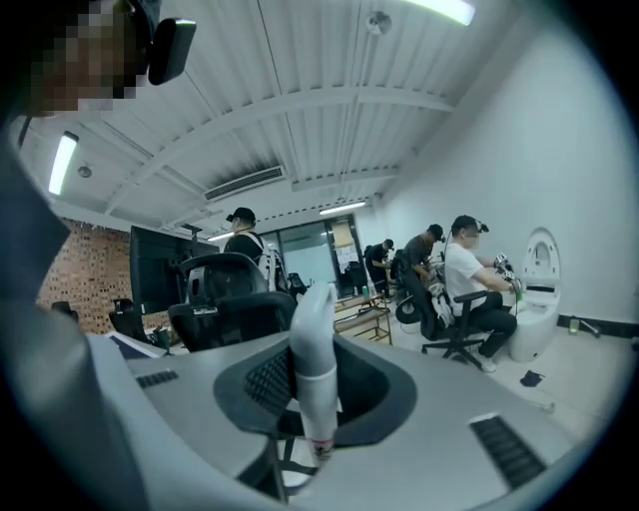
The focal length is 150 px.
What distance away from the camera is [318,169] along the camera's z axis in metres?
2.71

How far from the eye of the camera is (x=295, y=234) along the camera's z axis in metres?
4.80

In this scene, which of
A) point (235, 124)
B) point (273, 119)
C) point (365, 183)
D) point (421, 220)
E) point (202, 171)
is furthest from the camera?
point (365, 183)

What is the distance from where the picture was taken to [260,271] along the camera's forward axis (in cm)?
48.7

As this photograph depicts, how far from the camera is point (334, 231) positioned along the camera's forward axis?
461.2 centimetres

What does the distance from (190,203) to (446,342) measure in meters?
4.60

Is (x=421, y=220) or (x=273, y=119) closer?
(x=273, y=119)

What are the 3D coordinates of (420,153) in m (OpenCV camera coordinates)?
(1.886, -1.827, 2.124)

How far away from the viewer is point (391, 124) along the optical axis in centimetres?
173.6

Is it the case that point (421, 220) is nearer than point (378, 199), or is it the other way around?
point (421, 220)

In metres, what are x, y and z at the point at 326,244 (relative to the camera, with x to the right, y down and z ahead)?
(0.298, -0.288, 4.708)

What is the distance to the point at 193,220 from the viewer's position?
9.203 feet

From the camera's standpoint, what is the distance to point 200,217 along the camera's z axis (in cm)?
280.2

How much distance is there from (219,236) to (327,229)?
10.670 feet

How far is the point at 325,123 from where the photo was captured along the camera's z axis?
1.67 metres

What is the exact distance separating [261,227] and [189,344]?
461.3 cm

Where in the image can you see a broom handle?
[312,352]

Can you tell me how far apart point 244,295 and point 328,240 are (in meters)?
4.30
